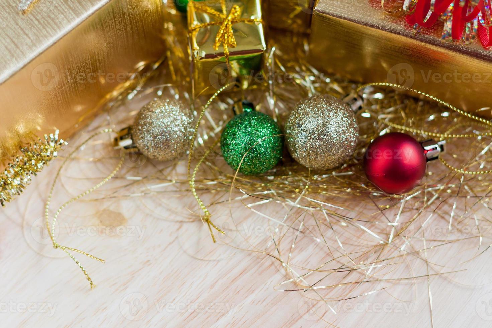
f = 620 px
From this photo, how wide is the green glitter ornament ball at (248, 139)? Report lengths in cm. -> Around 2.9 cm, I'd say.
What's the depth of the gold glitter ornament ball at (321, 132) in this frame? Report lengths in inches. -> Roughly 11.0 in from the viewpoint.
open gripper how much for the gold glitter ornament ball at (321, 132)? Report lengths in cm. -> My estimate is 3.3 cm.
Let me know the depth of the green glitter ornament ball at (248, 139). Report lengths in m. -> The green glitter ornament ball at (248, 139) sits about 0.286 m away.
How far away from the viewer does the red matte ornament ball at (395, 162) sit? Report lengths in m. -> It's 0.280 m away.
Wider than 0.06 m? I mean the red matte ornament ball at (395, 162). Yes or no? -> no
